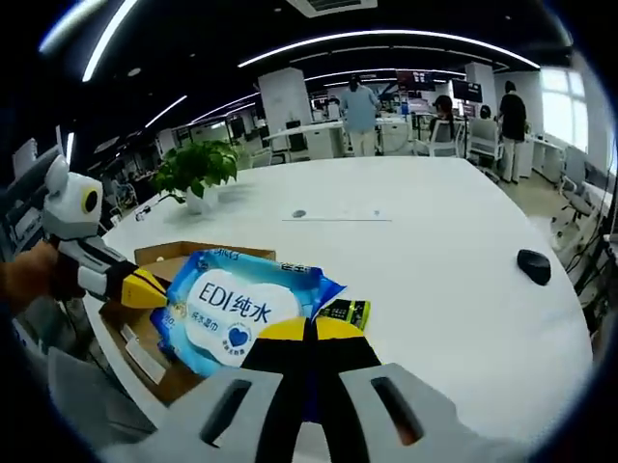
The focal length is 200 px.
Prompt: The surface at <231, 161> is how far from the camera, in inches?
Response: 28.7 inches

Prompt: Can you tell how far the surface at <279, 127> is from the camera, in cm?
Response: 526.8 centimetres

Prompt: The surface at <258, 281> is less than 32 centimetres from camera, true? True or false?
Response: true

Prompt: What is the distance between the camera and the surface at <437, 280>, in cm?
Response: 28.6 centimetres

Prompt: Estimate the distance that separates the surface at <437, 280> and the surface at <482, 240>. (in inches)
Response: 6.9 inches

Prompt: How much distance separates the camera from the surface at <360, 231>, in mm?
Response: 449 millimetres

